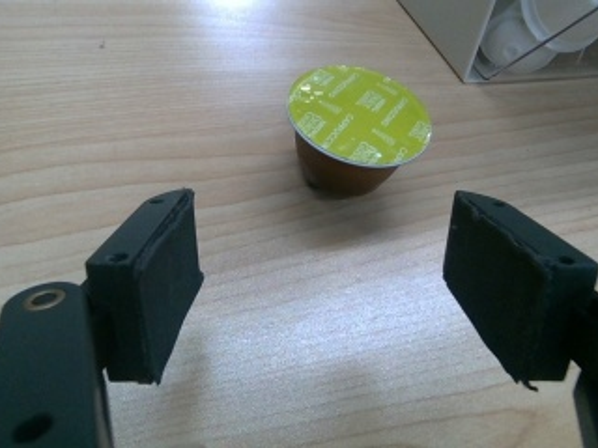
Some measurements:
<question>Does the camera see the green-lidded capsule @ x=359, y=126 from a shorter distance than the desk @ x=40, y=112? Return a boolean.</question>
<answer>true</answer>
<question>Estimate the camera's range to the surface at x=546, y=208.</question>
<answer>18.4cm</answer>
<question>Where along the depth axis is the surface at x=363, y=239, counting from the camera?</question>
<answer>15.9cm</answer>
<question>What depth does the camera see the surface at x=42, y=368 at?</question>
<answer>5.4cm</answer>
<question>Could you tell me how far apart the surface at x=42, y=368 and the desk @ x=40, y=112 really are?</question>
<answer>15.6cm</answer>
<question>Tell me which of the surface at x=137, y=407 and the surface at x=434, y=359 sits nearer to the lens.</question>
<answer>the surface at x=137, y=407</answer>
